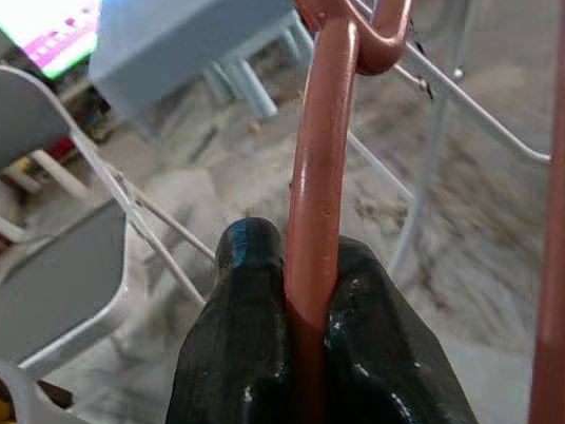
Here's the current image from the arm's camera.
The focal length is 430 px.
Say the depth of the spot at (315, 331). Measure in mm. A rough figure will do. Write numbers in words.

Sixty-six millimetres.

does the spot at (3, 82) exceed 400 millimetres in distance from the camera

Yes.

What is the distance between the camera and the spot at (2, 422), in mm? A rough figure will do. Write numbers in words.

Four hundred thirty-six millimetres.

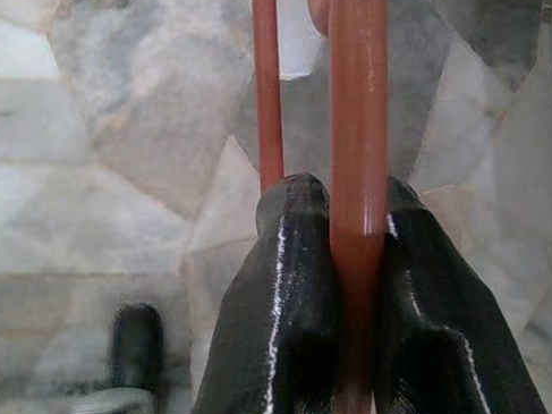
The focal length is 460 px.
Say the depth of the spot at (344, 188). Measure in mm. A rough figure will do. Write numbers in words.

Sixty-six millimetres.

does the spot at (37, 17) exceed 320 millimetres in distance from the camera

Yes.

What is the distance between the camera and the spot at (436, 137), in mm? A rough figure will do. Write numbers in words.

Eight hundred thirteen millimetres.

